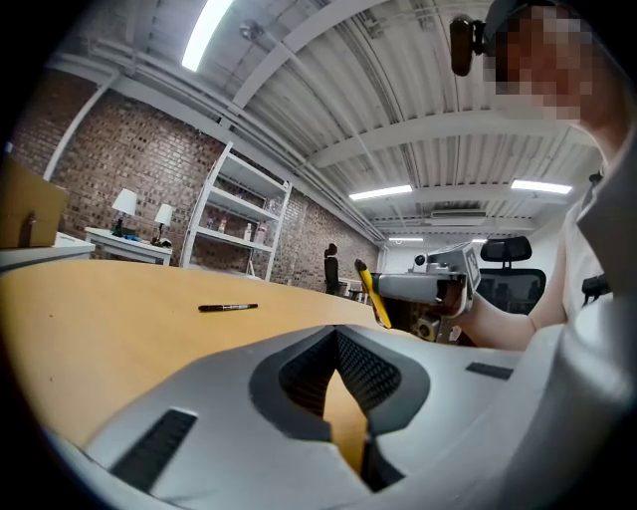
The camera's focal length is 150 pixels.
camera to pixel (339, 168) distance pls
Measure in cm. Roughly 281.7 centimetres.
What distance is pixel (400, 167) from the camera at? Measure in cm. Roughly 248.5 centimetres.
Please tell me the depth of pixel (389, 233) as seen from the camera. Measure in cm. Roughly 519.7 centimetres.
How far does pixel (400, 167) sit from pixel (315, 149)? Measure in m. Roughly 1.621 metres.
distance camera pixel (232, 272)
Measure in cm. Roughly 171.5 centimetres.
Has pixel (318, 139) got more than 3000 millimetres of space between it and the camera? Nope.
